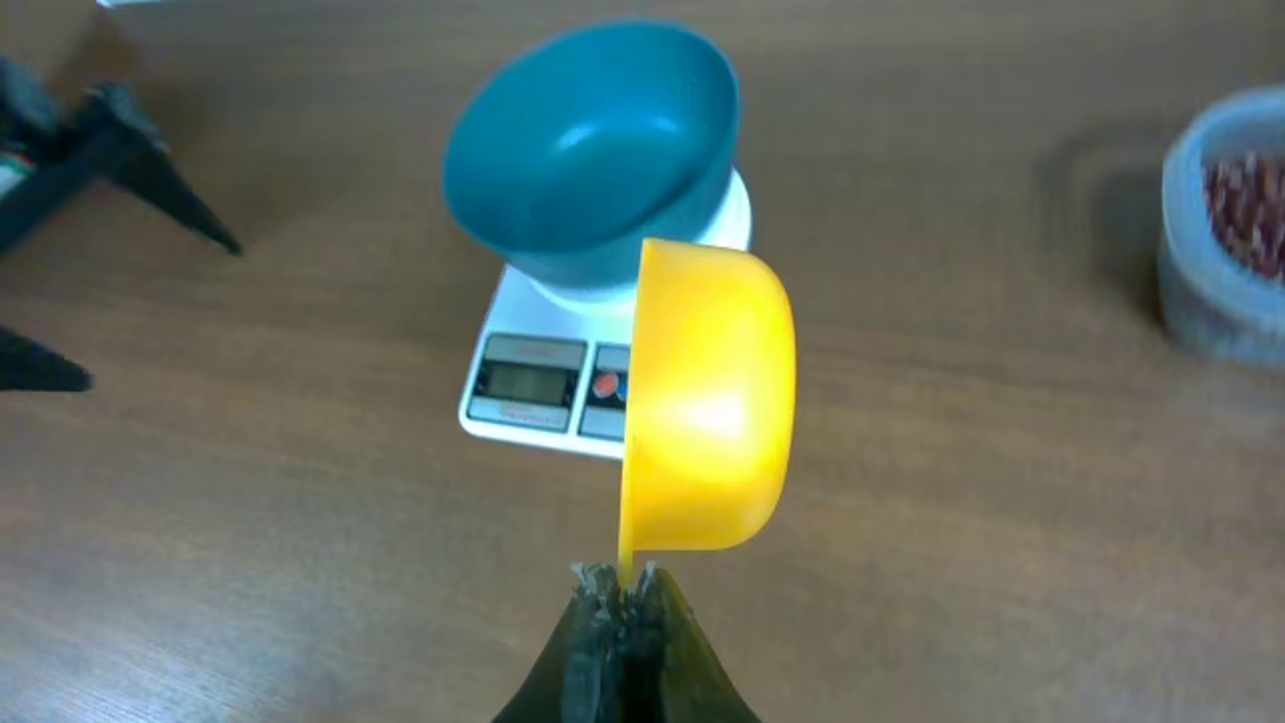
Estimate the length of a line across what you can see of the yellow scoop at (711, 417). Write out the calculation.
Real span ≈ 2.6 cm
Edge pixels: (626, 411), (791, 423)
Span in the image = √((791 - 626)² + (423 - 411)²) = 165 px
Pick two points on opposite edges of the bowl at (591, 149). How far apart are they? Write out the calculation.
Real span ≈ 16.4 cm
Edge pixels: (475, 236), (732, 67)
Span in the image = √((732 - 475)² + (236 - 67)²) = 308 px
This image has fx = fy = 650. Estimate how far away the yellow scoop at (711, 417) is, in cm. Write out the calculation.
Distance from the camera = focal length · real span / span in the image = 650 · 2.6 / 165 = 10.2 cm
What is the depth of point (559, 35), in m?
0.571
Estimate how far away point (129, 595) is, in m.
0.414
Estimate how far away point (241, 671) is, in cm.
37.0
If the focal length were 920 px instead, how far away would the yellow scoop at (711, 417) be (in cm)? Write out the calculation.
Distance from the camera = focal length · real span / span in the image = 920 · 2.6 / 165 = 14.5 cm
